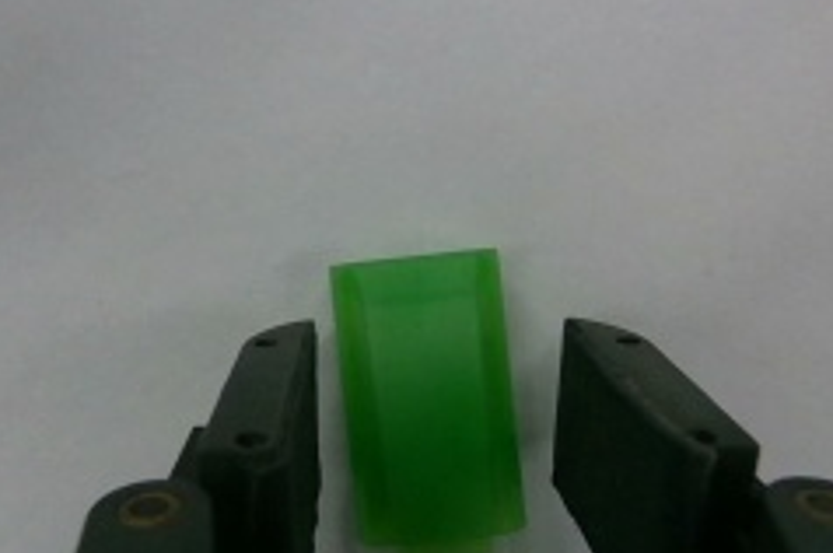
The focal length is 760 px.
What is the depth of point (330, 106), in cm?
11.7
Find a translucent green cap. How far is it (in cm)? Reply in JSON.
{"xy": [421, 323], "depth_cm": 11.0}
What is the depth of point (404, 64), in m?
0.117
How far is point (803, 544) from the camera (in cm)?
6.1
